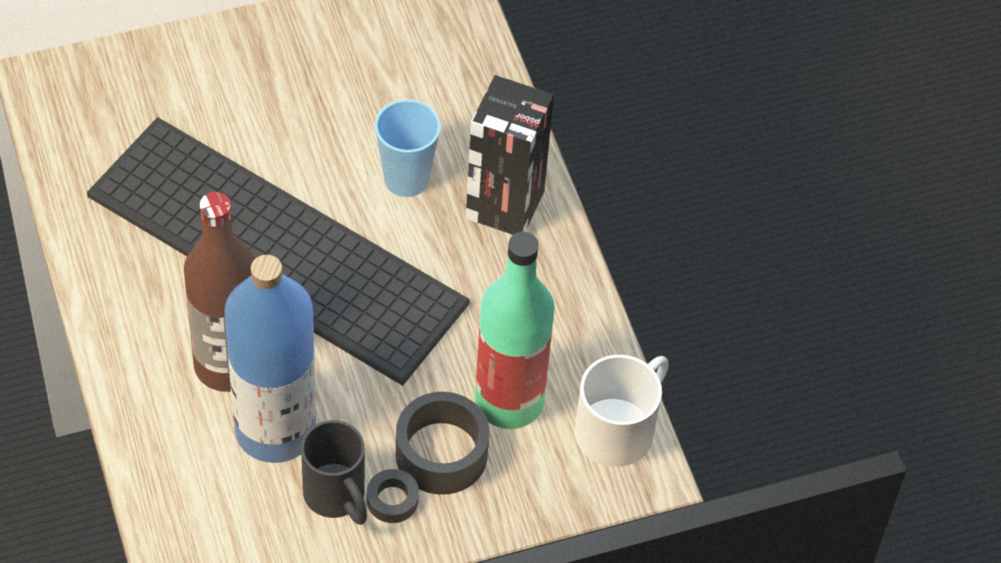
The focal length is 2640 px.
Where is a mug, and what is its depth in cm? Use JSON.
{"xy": [334, 471], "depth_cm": 280.0}
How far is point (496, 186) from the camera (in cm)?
291.6
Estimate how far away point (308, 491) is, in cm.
274.9
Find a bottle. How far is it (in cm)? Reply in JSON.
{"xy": [271, 362], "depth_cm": 263.6}
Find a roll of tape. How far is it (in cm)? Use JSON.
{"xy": [397, 481], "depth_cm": 278.6}
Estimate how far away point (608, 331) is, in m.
2.92
